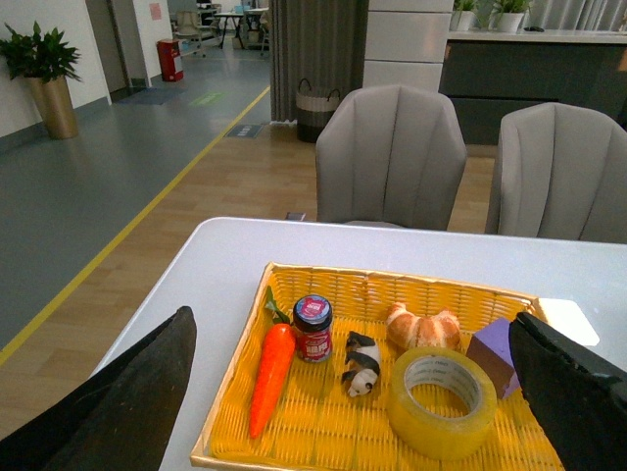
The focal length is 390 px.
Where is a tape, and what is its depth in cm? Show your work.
Pixel: (435, 438)
Edges: (387, 397), (495, 412)
Span in pixels = √((495 − 387)² + (412 − 397)²) = 109 px
True span ≈ 10.8 cm
Distance from the camera = focal length × true span / span in pixels = 390 × 10.8 / 109 = 38.6 cm
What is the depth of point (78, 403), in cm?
6.6
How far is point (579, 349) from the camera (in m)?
0.080
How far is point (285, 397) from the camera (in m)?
0.456
